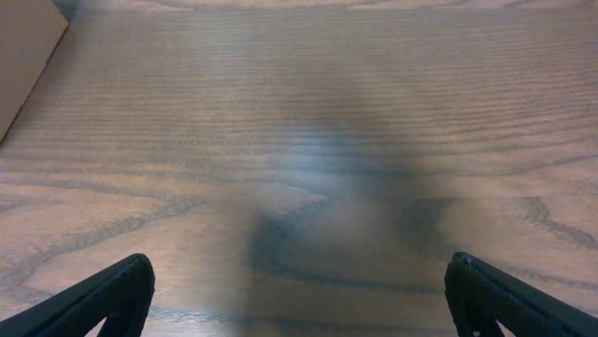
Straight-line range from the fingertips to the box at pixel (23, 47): 26.2 centimeters.
